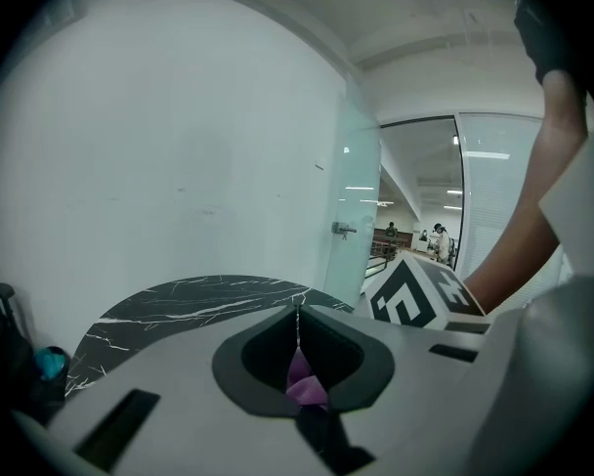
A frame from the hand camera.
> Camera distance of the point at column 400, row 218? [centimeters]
Approx. 375.2 cm
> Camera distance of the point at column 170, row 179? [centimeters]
Approx. 46.1 cm
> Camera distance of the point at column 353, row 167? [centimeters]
Approx. 118.9 cm
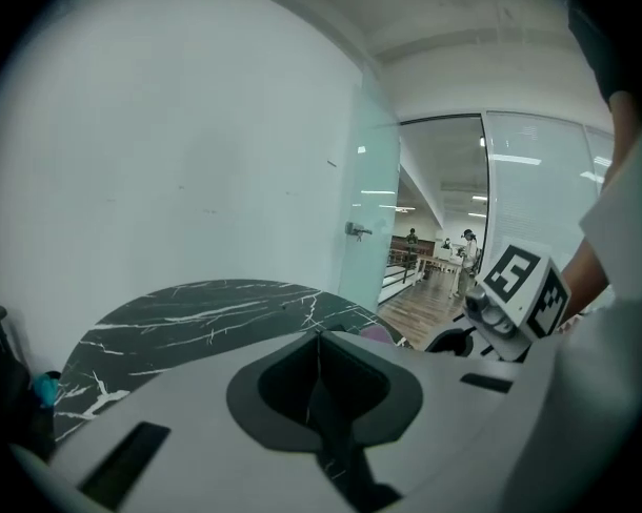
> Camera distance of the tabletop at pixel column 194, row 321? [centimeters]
Approx. 31.8 cm
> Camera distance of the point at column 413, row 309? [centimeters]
Approx. 240.5 cm
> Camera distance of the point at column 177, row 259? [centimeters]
Approx. 48.5 cm
